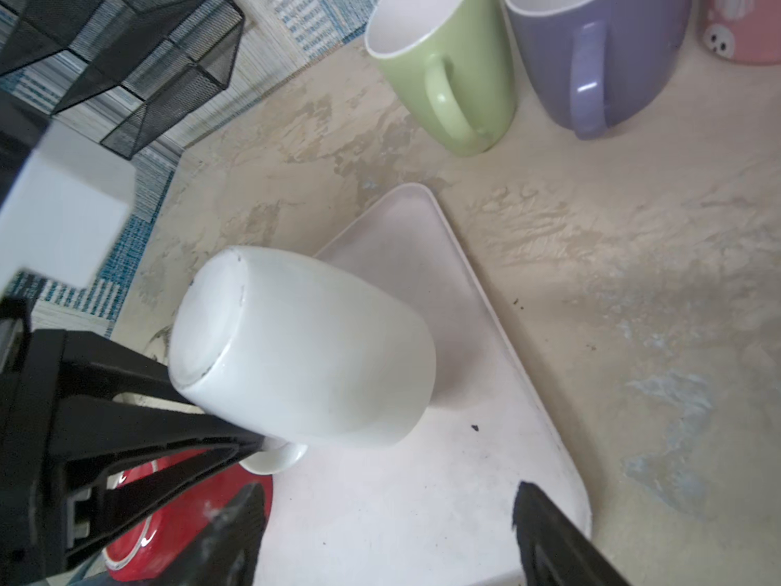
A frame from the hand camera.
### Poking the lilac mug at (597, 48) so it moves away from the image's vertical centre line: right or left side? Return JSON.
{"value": "left"}

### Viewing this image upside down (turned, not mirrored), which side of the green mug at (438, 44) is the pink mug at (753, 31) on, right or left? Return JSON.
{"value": "left"}

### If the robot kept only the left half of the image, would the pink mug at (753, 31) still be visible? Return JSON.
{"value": "no"}

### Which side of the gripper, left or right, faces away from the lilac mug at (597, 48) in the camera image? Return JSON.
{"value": "left"}

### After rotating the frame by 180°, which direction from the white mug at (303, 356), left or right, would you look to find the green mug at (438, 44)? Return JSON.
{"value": "left"}

